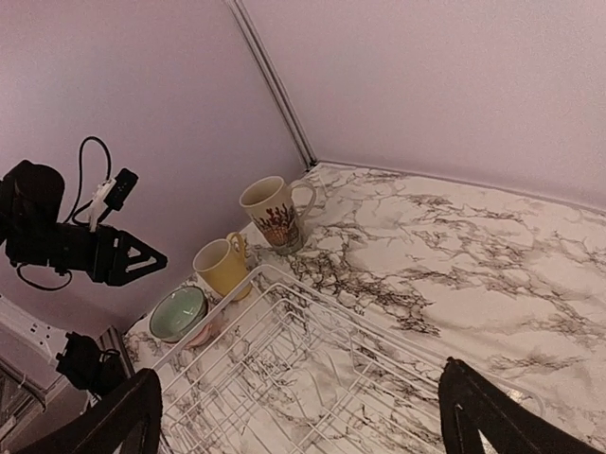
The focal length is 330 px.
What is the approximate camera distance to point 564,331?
0.30 metres

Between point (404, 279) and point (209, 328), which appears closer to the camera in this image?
point (404, 279)

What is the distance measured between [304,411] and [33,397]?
2.393 ft

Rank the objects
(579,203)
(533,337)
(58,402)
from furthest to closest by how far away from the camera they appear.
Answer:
(58,402), (579,203), (533,337)

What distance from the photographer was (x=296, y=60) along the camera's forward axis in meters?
0.74

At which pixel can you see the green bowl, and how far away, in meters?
(178,312), 0.589 meters

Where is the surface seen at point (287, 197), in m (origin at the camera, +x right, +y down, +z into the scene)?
(-0.015, -0.050, 0.593)

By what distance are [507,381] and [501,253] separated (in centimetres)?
21.0

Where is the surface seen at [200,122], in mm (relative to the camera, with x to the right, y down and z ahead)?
(-234, -252, 755)

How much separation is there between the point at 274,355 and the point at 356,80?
1.862 ft

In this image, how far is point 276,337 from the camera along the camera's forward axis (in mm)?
502

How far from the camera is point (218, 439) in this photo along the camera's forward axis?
1.272 feet

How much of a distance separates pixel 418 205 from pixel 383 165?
20.6 cm

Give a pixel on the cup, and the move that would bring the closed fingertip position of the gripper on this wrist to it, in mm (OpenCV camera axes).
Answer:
(220,267), offset (-130, 21, 451)

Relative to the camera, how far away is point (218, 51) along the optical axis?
28.88 inches

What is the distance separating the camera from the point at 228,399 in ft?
1.44

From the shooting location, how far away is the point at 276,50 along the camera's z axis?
2.499ft

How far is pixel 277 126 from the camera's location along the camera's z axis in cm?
89.9

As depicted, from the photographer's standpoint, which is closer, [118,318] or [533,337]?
[533,337]
